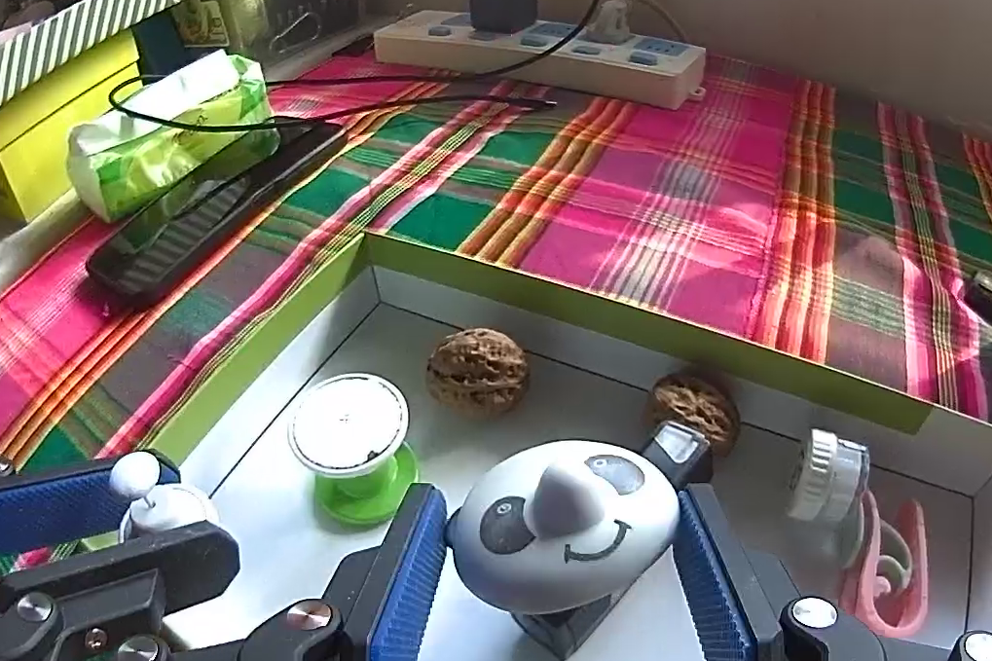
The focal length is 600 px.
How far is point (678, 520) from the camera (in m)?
0.11
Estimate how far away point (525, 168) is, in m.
0.30
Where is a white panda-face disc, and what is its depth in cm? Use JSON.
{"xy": [560, 523], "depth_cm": 10.2}
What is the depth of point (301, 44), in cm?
47.8
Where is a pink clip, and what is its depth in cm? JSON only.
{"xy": [885, 594], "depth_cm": 13.3}
